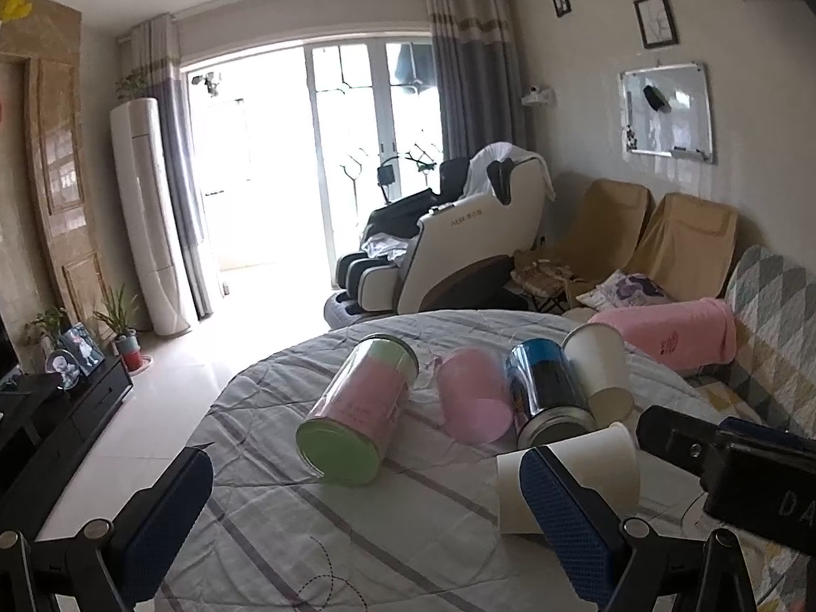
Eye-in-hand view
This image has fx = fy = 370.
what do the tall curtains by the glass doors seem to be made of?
fabric
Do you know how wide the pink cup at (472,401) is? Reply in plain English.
Side to side, the width of the pink cup at (472,401) is about 5.7 centimeters.
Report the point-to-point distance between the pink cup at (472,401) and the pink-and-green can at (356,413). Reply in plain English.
From the pink cup at (472,401) to the pink-and-green can at (356,413) it is 9.4 centimeters.
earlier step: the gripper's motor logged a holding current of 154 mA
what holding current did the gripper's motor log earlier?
it logged 154 mA.
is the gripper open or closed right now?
it's open
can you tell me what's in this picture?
a gripper is reaching toward some cups and cans on a cloth-covered table in a living room, with a massage chair and bright glass doors behind.
